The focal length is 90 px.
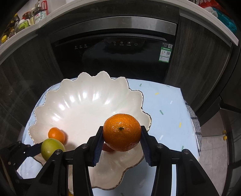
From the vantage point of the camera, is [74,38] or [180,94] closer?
[180,94]

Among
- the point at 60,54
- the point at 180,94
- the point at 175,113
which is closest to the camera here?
the point at 175,113

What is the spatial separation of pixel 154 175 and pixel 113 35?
443 mm

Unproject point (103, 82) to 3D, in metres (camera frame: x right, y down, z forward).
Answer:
(-0.050, -0.058, 0.244)

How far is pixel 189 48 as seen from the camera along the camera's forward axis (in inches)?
9.58

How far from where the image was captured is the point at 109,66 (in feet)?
1.33

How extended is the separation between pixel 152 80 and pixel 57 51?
517 mm

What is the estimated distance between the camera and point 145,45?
0.964 ft

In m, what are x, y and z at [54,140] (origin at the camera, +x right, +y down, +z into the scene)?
(-0.114, 0.062, 0.119)

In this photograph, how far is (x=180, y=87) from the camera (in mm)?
407

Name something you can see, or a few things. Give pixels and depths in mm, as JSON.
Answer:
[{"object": "green fruit", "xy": [50, 148], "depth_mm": 102}, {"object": "black dishwasher door", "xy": [114, 60], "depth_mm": 374}, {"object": "bowl", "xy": [85, 120], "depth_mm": 225}, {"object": "cloth", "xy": [164, 108], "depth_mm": 242}]

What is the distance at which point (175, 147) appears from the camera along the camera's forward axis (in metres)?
0.17

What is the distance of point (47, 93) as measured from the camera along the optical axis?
0.20 meters

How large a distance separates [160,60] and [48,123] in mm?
450

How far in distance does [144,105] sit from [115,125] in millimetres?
172

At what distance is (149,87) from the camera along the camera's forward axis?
0.30 meters

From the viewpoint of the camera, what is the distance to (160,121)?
22.0 centimetres

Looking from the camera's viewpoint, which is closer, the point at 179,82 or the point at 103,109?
the point at 103,109
